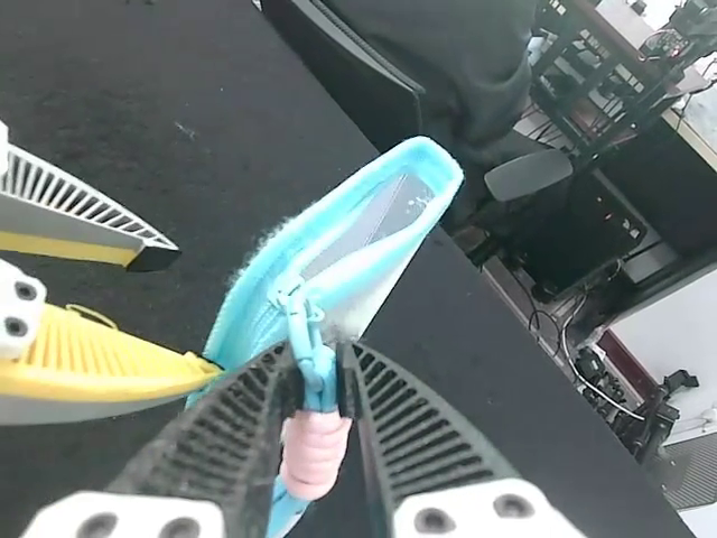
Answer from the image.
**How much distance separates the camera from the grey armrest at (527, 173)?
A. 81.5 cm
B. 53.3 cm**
A

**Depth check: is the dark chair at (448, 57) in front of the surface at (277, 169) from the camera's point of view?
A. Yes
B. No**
B

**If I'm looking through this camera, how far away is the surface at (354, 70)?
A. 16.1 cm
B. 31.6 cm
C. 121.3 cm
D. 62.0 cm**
D

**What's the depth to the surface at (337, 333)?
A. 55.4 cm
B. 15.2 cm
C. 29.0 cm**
B

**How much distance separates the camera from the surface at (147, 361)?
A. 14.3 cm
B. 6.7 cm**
A

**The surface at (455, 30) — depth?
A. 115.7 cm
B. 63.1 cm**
B

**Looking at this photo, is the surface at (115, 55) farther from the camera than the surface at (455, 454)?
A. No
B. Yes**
B

